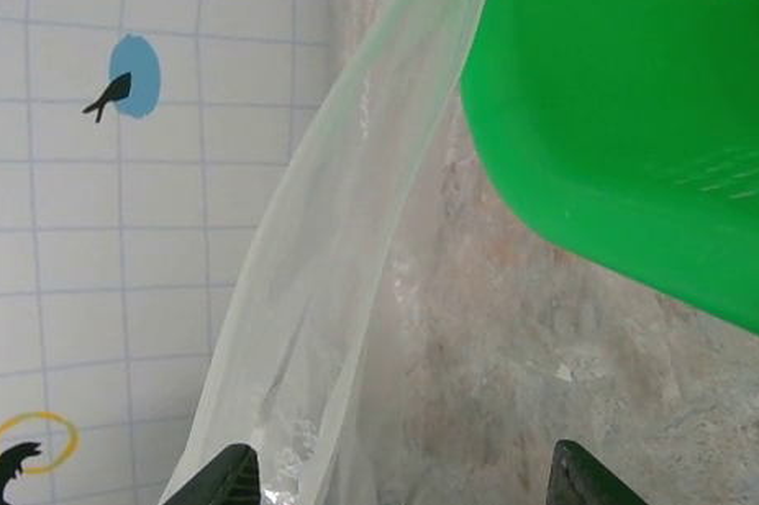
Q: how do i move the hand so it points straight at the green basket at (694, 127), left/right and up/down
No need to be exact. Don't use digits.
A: right eight centimetres, up three centimetres
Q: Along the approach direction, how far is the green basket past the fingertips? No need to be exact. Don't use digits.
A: nine centimetres
